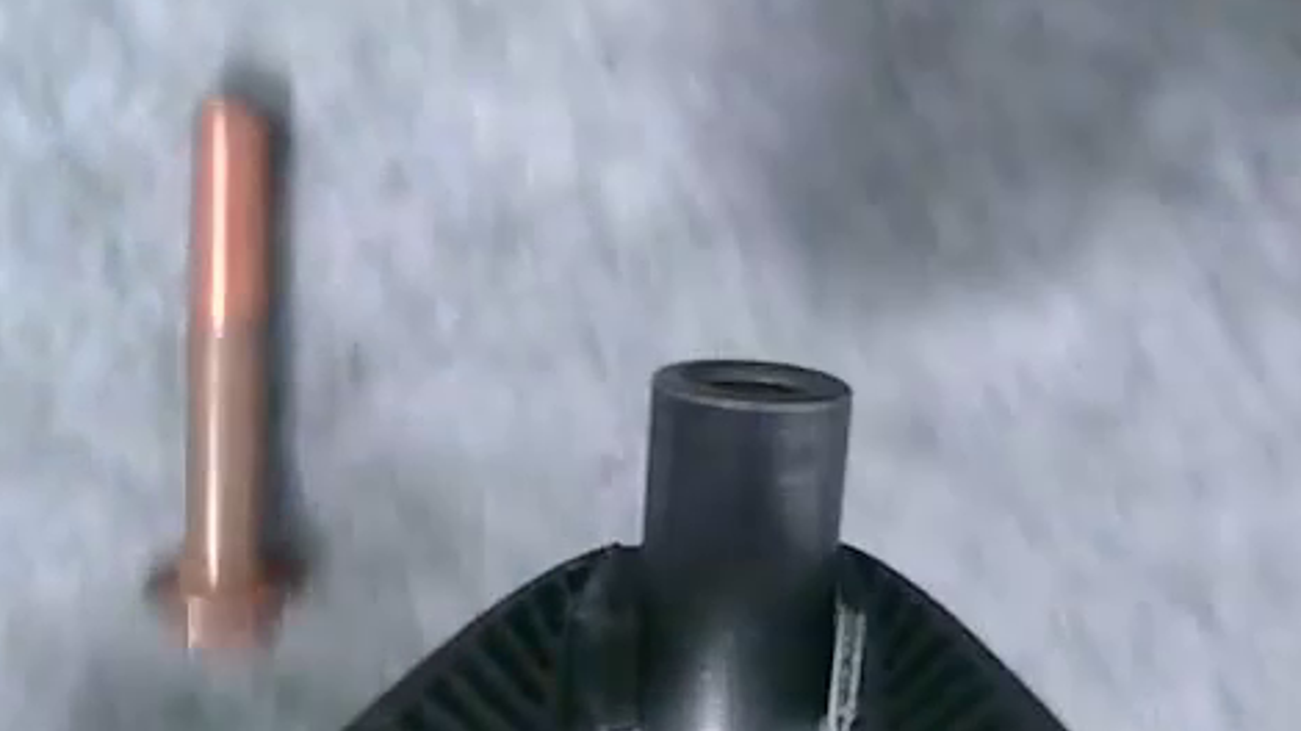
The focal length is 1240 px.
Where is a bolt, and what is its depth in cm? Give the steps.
Location: (220, 588)
Opposite edges: (216, 646), (268, 136)
Size in the image = sqrt((268 - 216)^2 + (646 - 136)^2) = 513 px
Physical size: about 6.7 cm
Depth = focal length * physical size / size in the image = 1240 * 6.7 / 513 = 16.2 cm
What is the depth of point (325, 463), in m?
0.171
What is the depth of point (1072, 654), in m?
0.180
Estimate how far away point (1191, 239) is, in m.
0.154
